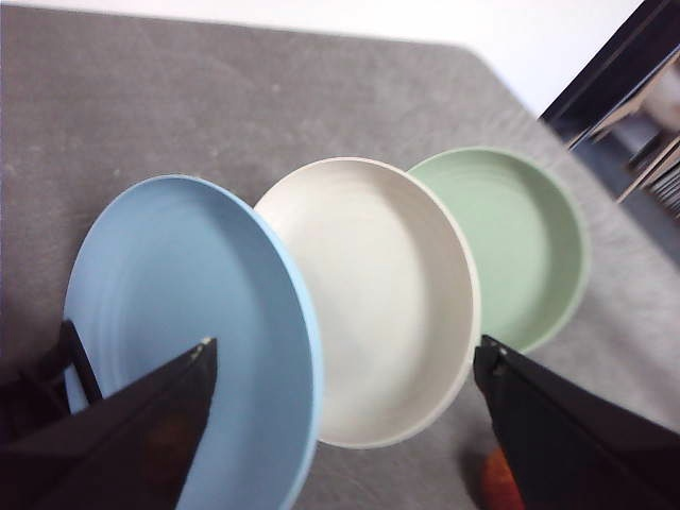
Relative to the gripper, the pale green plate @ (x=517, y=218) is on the right.
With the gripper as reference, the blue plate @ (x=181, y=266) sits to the left.
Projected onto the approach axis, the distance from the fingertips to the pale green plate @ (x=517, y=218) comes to 31.7cm.
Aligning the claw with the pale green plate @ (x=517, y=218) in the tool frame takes 15.7cm to the right and 5.3cm down.
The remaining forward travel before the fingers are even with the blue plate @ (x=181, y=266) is 15.6cm.
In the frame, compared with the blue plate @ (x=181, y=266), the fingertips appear lower.
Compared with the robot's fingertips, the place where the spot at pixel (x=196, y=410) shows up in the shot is lower.
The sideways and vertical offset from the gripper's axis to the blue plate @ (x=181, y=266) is 10.1cm to the left and 3.6cm down.
